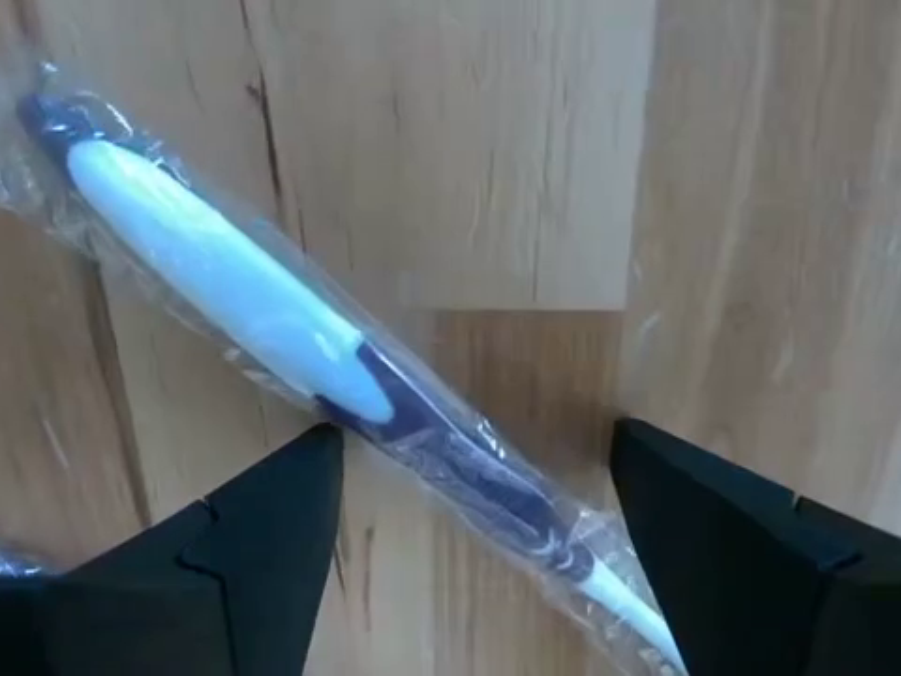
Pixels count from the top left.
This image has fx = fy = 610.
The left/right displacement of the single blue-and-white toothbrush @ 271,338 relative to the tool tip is 3 cm to the left.
